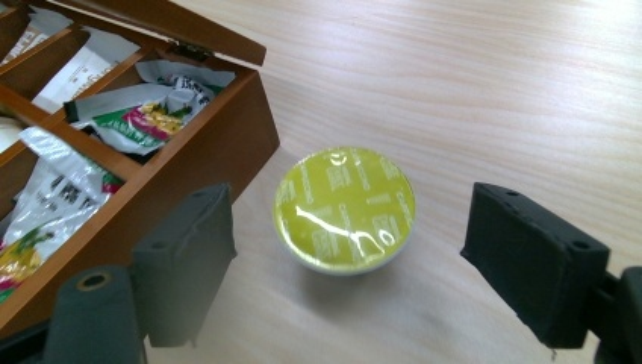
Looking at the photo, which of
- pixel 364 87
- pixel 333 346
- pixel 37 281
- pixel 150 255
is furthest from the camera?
pixel 364 87

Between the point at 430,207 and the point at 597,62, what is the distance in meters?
0.14

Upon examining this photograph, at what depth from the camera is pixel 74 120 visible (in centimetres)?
14.6

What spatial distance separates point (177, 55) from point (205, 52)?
15mm

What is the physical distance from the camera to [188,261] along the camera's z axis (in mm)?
67

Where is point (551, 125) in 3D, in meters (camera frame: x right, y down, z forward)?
(0.123, -0.030, 0.174)

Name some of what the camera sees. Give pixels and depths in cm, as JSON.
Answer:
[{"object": "yellow-green capsule", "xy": [344, 208], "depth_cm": 10.6}]

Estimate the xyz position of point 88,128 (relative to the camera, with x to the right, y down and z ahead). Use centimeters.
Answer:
(-10.0, -2.3, 14.1)

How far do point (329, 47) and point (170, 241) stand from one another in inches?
7.95

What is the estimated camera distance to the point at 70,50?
0.19 metres

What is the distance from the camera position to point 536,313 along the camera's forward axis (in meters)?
0.07

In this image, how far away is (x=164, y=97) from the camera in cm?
15.2

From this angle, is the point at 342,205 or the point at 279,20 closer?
the point at 342,205

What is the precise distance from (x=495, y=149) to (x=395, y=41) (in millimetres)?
106

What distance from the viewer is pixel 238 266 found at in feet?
0.50

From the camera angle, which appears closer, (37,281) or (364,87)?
(37,281)

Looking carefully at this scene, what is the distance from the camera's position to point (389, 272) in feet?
0.47

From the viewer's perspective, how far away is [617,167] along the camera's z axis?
15.6 cm
